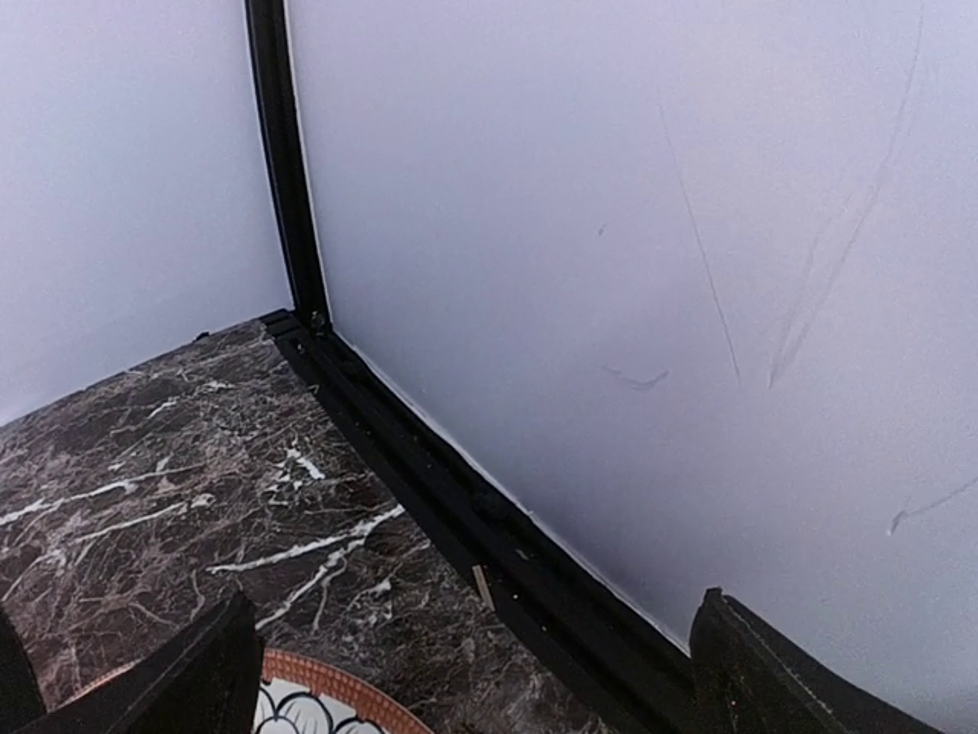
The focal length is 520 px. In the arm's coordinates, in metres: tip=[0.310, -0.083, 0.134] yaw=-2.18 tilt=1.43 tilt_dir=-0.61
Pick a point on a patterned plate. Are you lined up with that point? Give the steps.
Patterned plate: at (314, 691)
Going straight down, the gripper lands: below the image
Gap right in the image ≈ -0.066 m
Gap up in the image ≈ 0.022 m
Image right, in the arm's axes = (cos(yaw), sin(yaw)) = (cos(-2.18), sin(-2.18)) = (-0.572, -0.820)
Image up, in the arm's axes = (-sin(yaw), cos(yaw)) = (0.820, -0.572)
Move = gap right · image right + gap up · image up = -0.066 · (-0.572, -0.820) + 0.022 · (0.820, -0.572) = (0.056, 0.042) m
Goal = tip + move = (0.310, -0.083) + (0.056, 0.042) = (0.366, -0.041) m
Distance to move = √(0.056² + 0.042²) = 0.070 m
Lined up (within 0.02 m)? 0.070 ≥ 0.02, so no
